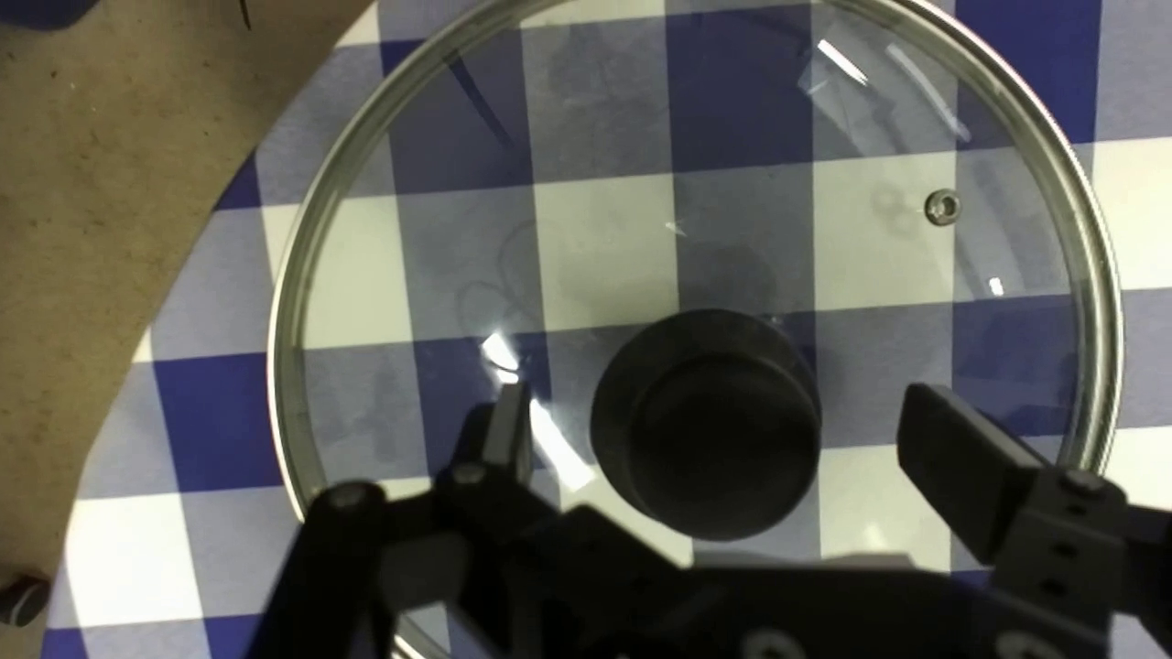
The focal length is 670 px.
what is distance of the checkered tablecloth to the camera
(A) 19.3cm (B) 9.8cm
A
